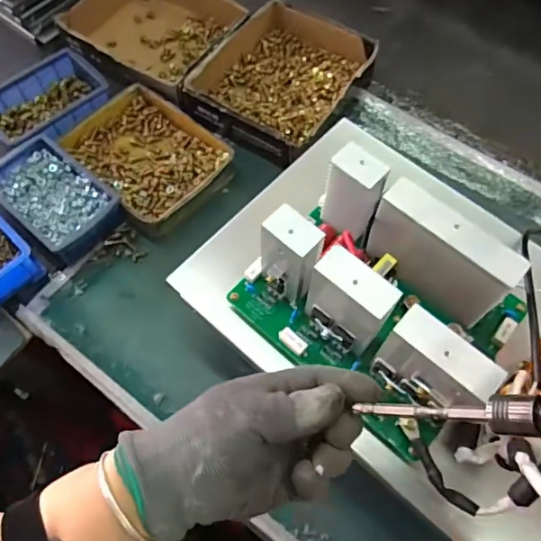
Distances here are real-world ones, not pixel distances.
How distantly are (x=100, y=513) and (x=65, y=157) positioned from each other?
45.1cm

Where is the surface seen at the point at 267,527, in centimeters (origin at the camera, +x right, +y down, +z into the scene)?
(-0.2, 23.2, 46.3)

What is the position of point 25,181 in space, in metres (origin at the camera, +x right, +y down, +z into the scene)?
(-0.288, -0.105, 0.598)

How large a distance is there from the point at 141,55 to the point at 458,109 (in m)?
0.444

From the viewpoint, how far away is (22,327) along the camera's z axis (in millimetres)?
560

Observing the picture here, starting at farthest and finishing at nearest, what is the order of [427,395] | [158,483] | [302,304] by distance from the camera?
1. [302,304]
2. [427,395]
3. [158,483]

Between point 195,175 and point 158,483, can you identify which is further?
point 195,175

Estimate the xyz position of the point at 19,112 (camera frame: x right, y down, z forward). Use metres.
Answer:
(-0.321, -0.202, 0.652)

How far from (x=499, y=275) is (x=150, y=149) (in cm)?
45.9

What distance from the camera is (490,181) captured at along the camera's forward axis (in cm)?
62.7

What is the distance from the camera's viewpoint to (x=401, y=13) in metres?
0.780

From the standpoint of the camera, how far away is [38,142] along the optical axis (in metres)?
0.606

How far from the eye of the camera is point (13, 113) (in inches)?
25.52

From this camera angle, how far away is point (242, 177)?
634 mm

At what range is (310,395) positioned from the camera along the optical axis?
0.997 feet

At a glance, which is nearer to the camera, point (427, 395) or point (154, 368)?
point (427, 395)

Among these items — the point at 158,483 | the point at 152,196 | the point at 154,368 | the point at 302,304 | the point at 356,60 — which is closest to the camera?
the point at 158,483

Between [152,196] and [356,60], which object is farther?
[356,60]

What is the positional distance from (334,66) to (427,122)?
147 millimetres

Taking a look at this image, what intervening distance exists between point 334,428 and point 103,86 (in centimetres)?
52.6

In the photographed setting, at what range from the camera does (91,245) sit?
57.6 centimetres

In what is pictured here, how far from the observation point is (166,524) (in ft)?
0.951

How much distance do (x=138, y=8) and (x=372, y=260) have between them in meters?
0.593
